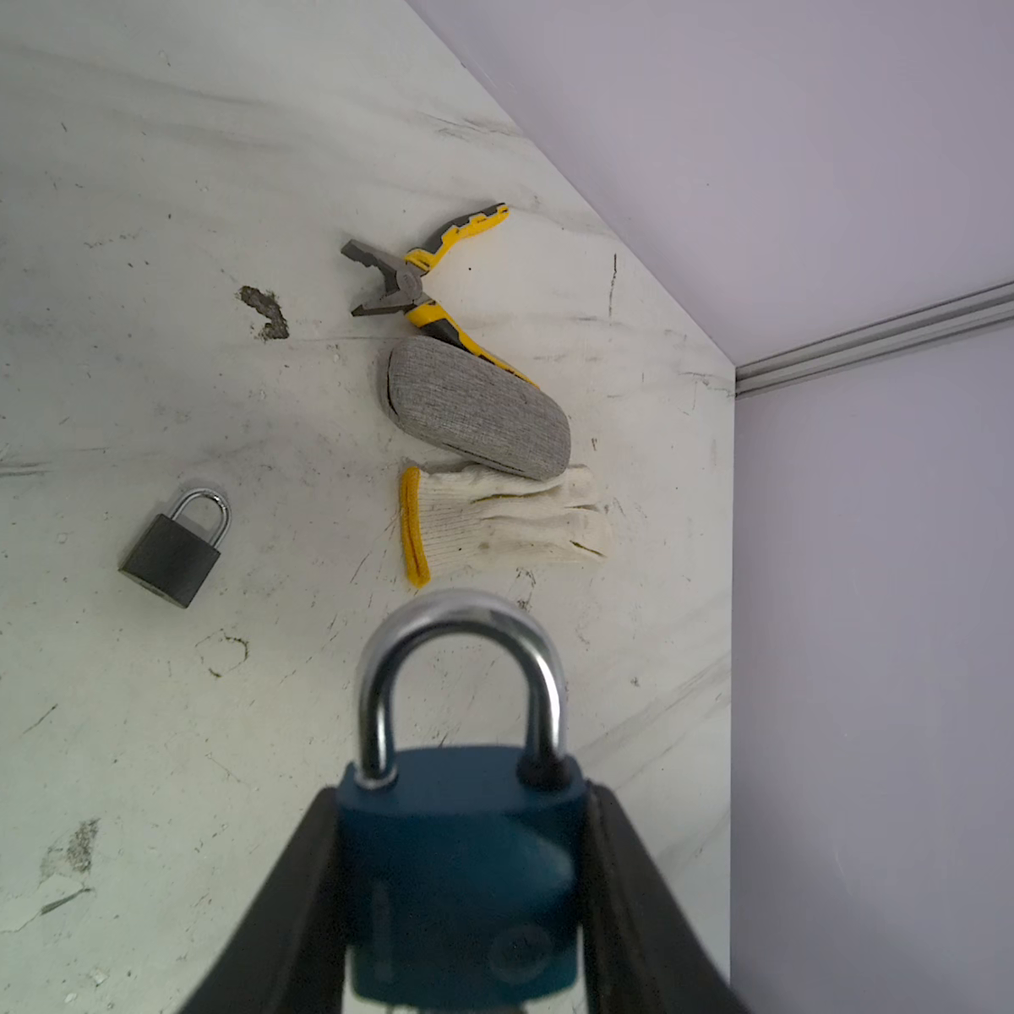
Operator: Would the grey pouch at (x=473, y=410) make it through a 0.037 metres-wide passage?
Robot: no
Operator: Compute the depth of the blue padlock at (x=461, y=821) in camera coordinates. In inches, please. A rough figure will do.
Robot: approx. 3 inches
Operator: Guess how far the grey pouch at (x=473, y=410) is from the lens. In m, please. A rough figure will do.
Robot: approx. 0.36 metres
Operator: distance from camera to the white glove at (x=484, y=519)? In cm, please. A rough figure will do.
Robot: approx. 39 centimetres
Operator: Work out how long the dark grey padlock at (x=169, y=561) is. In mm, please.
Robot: approx. 53 millimetres
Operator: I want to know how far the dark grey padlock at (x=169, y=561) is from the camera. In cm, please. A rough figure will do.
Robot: approx. 26 centimetres
